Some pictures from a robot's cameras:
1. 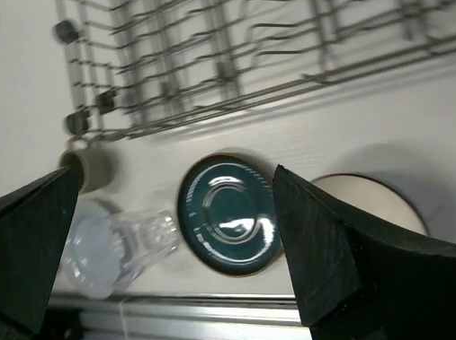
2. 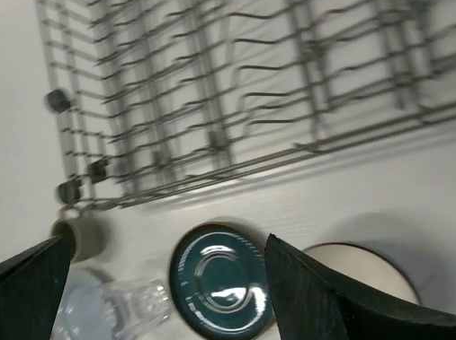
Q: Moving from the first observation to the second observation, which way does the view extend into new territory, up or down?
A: up
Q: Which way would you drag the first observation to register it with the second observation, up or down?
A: down
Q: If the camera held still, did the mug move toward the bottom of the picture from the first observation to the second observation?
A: yes
